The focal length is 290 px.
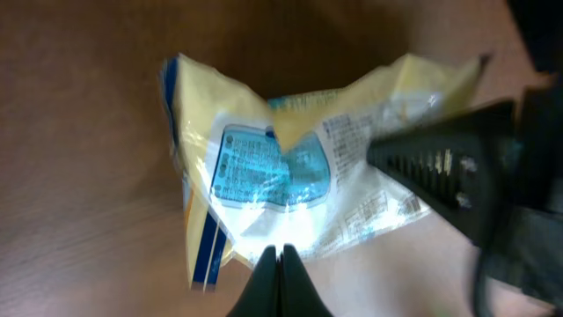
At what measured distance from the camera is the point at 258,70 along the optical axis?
0.544 feet

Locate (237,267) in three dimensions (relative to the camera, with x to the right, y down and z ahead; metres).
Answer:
(-0.034, 0.080, 0.212)

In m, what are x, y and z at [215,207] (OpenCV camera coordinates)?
(-0.029, 0.021, 0.122)

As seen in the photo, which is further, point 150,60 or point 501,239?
point 150,60

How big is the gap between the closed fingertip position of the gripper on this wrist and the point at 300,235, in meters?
0.057

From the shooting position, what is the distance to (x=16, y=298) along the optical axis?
0.553 feet

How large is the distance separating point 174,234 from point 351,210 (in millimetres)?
114

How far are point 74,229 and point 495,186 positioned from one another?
0.222 metres

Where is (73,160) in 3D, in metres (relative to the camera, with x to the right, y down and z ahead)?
(-0.112, 0.001, 0.152)

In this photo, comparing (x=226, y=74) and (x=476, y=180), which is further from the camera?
(x=226, y=74)

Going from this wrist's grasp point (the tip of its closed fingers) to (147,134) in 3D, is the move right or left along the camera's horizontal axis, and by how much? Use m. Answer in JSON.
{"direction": "left", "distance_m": 0.075}

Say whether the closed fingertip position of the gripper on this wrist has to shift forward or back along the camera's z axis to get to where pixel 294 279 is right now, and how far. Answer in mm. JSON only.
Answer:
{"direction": "back", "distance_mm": 26}

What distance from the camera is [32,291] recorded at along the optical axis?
17.0 centimetres

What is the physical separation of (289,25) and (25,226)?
0.608 feet

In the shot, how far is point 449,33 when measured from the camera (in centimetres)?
19.8

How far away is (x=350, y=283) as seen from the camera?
0.259 meters

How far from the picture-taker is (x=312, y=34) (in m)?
0.169

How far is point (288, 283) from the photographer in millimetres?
67

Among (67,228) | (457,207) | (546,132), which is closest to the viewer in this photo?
(546,132)

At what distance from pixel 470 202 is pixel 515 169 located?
0.025m

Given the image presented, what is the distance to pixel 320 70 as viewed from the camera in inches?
7.01

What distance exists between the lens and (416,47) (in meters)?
0.194

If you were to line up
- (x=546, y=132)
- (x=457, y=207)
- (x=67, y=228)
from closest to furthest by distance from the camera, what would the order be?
(x=546, y=132) → (x=457, y=207) → (x=67, y=228)

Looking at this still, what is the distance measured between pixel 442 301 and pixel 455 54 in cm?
27.0

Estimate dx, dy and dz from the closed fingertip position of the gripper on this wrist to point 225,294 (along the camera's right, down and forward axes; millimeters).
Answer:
(-43, 70, 123)
